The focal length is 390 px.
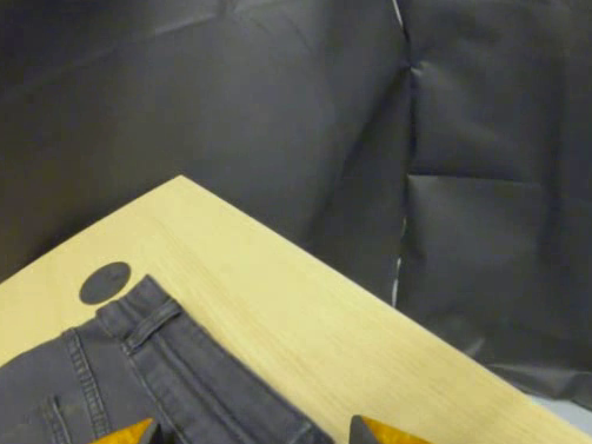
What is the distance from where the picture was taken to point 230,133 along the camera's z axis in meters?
0.493

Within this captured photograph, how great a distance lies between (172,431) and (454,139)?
654mm

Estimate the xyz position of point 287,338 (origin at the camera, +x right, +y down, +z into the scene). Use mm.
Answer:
(-4, 80, 221)

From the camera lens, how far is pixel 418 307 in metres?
0.862

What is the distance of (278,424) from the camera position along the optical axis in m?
0.154

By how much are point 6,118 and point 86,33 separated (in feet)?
0.449

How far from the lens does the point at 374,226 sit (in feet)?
2.461

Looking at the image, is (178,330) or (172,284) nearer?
(178,330)

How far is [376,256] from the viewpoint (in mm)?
792

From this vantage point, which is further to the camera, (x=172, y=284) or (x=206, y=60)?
(x=206, y=60)

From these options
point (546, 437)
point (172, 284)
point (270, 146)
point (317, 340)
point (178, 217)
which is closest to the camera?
point (546, 437)

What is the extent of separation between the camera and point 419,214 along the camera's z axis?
2.428ft

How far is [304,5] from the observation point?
48.1 centimetres

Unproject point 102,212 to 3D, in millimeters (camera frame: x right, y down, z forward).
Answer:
(-233, -19, 418)

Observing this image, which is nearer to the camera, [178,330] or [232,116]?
[178,330]

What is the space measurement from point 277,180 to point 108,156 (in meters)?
0.253

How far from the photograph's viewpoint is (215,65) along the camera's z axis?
44.4 centimetres

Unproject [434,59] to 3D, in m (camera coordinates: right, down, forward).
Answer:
(0.246, -0.327, 0.576)

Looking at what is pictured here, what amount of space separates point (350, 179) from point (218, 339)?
1.584 ft

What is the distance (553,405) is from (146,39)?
1.259 m

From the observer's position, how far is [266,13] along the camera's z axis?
0.454 meters

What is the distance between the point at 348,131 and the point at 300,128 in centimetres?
9.9

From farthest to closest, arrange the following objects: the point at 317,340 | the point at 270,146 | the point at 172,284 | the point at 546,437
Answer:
1. the point at 270,146
2. the point at 172,284
3. the point at 317,340
4. the point at 546,437
